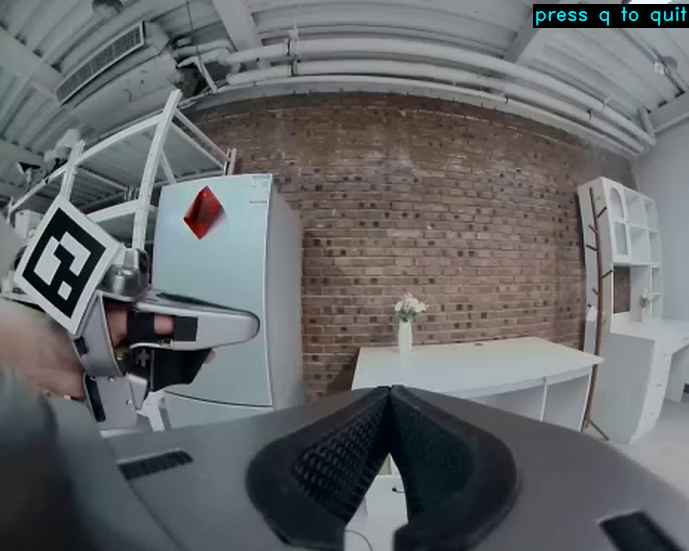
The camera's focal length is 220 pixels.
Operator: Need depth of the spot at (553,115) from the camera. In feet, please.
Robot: 3.6
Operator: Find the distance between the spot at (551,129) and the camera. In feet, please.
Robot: 4.1
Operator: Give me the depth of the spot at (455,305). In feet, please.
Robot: 4.2
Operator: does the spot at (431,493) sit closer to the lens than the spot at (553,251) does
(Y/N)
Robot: Y.
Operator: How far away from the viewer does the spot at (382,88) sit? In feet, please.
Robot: 4.6
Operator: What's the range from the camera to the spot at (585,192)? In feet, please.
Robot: 3.5
